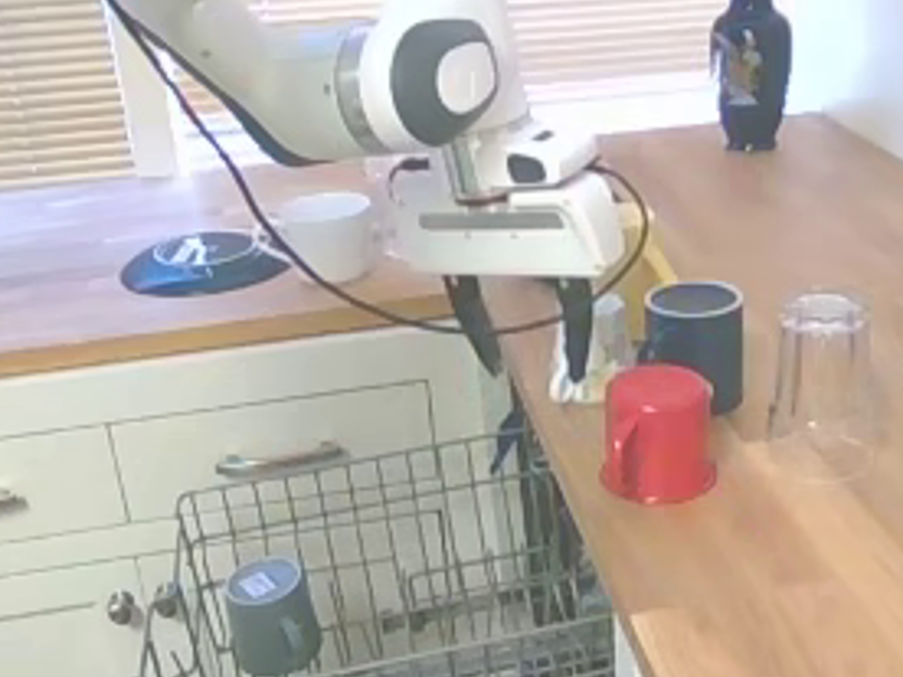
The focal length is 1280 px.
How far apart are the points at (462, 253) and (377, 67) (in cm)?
21.9
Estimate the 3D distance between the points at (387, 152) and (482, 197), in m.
0.11
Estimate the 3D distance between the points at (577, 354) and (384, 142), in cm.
25.3
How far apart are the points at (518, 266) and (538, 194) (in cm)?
7.5
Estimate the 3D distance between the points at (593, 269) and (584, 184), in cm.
6.5
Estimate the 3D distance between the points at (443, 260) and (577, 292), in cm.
11.9
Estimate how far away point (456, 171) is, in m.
0.96
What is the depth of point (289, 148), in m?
0.91
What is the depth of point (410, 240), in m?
1.05
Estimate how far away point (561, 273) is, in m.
1.00
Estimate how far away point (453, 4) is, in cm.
89.7
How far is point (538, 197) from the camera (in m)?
0.95
